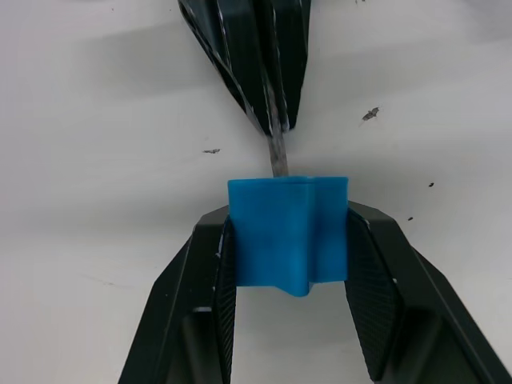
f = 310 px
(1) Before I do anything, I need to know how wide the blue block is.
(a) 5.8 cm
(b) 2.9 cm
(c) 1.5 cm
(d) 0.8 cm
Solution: (b)
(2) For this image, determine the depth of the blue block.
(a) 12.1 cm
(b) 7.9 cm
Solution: (b)
